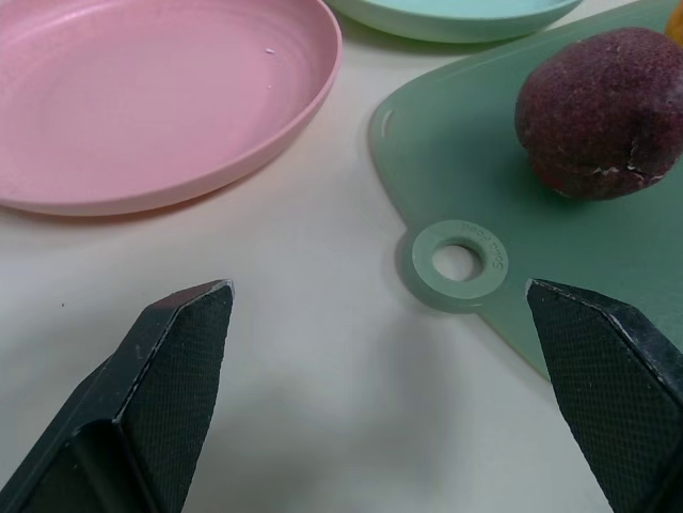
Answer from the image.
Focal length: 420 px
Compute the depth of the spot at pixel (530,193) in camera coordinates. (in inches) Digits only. 7
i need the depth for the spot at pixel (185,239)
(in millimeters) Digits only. 163
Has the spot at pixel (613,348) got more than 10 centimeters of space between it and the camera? No
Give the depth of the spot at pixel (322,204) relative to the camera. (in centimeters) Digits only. 17
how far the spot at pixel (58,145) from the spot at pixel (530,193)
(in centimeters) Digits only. 21
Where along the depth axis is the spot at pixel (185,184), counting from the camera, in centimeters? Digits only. 16
